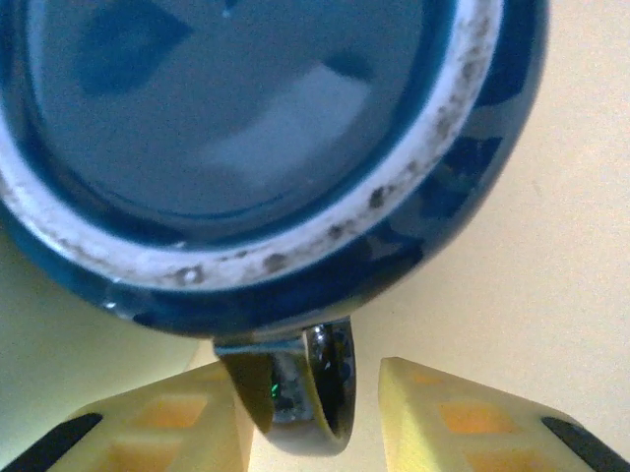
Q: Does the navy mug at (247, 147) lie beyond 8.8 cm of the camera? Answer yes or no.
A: no
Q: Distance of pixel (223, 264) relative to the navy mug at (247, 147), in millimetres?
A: approx. 14 mm
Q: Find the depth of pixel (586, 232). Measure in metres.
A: approx. 0.112 m
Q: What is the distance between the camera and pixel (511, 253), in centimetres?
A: approx. 11.6 cm
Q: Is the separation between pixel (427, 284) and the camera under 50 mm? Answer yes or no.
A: no
